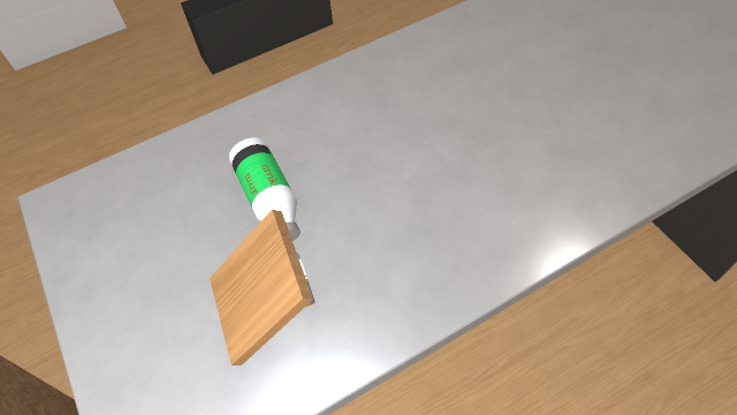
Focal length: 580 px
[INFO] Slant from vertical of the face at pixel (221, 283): 46 degrees
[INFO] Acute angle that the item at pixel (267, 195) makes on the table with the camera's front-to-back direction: 22 degrees
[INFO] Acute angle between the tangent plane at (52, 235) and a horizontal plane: 0 degrees
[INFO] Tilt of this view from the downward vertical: 34 degrees
